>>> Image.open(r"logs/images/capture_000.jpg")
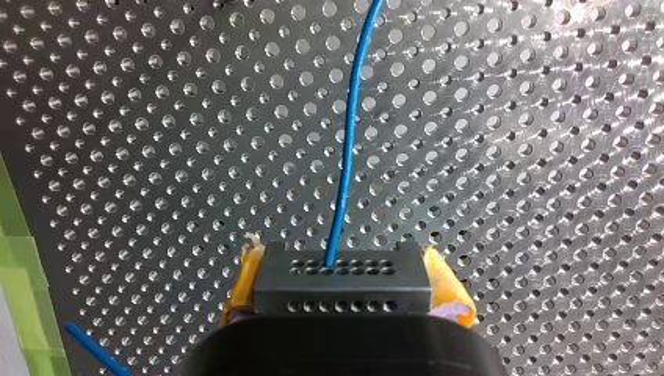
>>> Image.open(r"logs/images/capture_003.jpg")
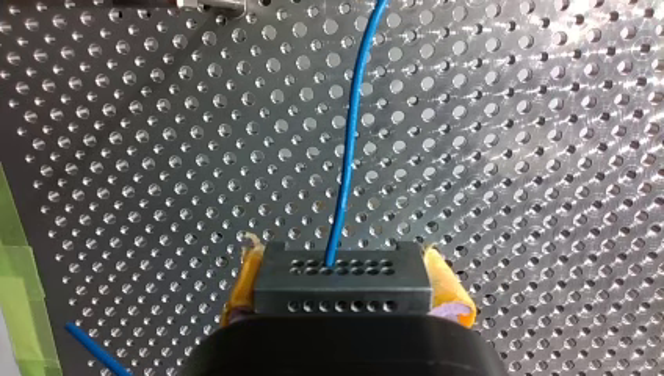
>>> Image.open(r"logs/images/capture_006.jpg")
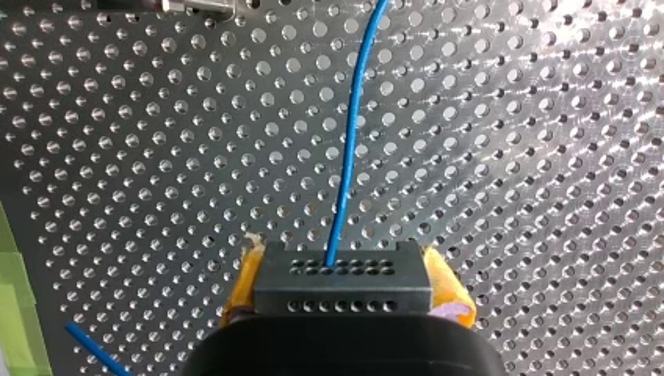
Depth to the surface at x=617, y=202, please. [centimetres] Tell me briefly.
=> 32.3 centimetres from the camera.
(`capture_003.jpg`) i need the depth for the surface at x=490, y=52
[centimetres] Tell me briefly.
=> About 29.6 centimetres from the camera.
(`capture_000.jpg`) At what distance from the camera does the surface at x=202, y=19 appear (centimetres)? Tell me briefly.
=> Roughly 30.3 centimetres from the viewpoint.
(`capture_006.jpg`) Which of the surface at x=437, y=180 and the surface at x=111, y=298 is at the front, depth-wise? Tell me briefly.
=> The surface at x=437, y=180 sits closer.
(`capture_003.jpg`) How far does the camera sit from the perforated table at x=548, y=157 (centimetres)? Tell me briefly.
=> The depth is 31.4 centimetres.
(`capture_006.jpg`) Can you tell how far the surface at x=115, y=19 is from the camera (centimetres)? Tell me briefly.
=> It's 30.6 centimetres away.
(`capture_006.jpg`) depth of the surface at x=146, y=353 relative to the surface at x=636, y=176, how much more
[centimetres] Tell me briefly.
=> 7.6 centimetres farther.
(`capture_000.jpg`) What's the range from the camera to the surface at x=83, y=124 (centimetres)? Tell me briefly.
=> Looks like 33.5 centimetres.
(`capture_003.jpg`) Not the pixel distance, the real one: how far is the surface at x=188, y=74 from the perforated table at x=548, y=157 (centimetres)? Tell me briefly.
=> Straight line: 24.7 centimetres.
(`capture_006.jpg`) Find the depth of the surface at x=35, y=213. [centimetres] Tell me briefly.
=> Somewhere near 35.9 centimetres.
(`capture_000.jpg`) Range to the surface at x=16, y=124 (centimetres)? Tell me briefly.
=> I'd estimate 34.0 centimetres.
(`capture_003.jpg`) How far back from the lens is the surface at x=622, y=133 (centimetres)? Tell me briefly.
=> Its depth is about 30.5 centimetres.
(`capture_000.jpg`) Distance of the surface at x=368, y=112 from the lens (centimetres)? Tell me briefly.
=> 31.5 centimetres from the camera.
